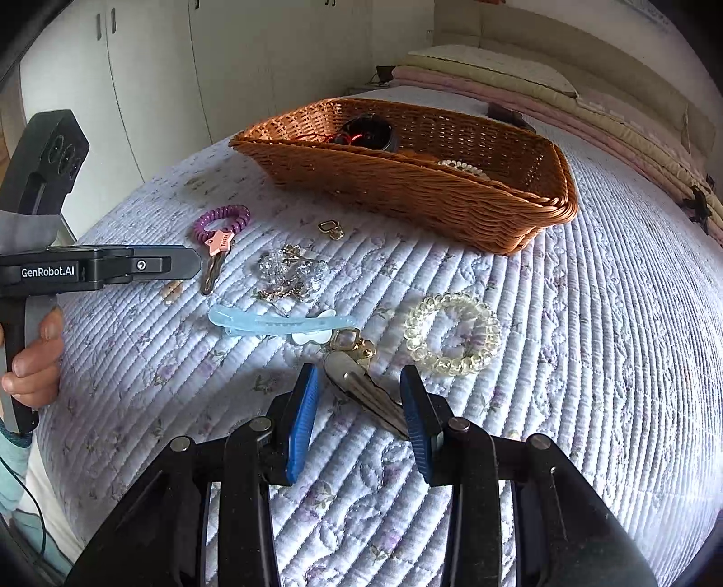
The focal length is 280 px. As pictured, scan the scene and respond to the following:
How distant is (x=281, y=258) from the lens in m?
0.182

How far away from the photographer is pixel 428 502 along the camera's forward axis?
0.090 m

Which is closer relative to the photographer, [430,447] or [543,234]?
[430,447]

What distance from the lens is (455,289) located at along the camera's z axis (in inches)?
6.41

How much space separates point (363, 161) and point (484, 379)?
0.458 ft

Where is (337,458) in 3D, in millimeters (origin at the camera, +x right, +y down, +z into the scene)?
(-10, 68, 106)

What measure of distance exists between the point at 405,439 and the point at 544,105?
1.150 meters

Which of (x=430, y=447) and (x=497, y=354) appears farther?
(x=497, y=354)

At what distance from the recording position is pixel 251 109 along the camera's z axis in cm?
102.2

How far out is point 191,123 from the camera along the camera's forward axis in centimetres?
81.3

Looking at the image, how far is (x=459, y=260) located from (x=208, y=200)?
25.0cm

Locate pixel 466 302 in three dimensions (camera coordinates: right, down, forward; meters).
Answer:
(0.061, 0.001, 0.153)

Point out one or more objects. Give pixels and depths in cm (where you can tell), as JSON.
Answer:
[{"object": "blue clip", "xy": [280, 323], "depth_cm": 14.7}, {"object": "bead bracelet", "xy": [463, 168]}, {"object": "white quilted spread", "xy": [610, 361]}, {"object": "folded blanket", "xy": [542, 90]}, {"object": "small gold ring", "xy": [331, 229]}, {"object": "wicker basket", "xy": [452, 212], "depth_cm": 16.7}]

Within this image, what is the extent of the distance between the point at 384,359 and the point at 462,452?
0.075 m

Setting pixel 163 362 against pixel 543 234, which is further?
pixel 543 234

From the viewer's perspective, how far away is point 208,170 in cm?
30.8

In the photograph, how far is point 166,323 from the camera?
150 mm

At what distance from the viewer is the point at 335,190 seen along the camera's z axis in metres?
0.215
